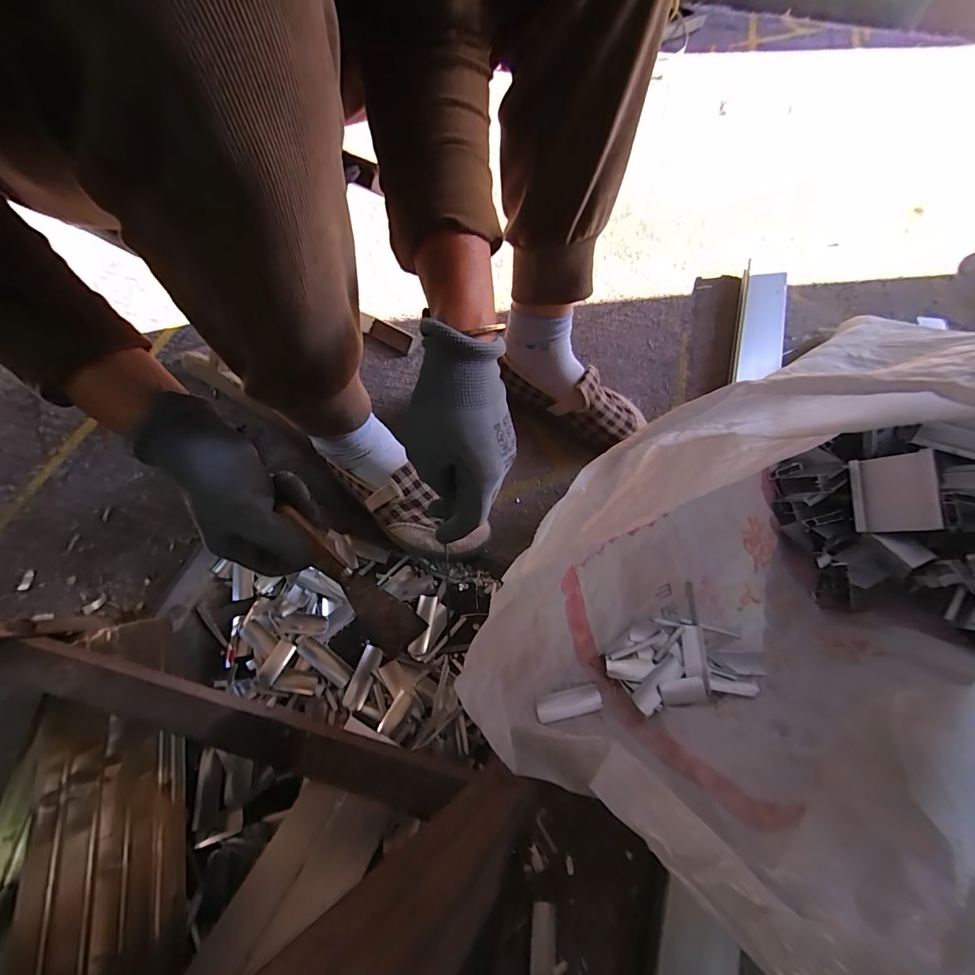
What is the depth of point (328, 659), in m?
0.429
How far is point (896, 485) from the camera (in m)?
0.445
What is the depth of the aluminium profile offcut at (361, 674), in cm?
43.8
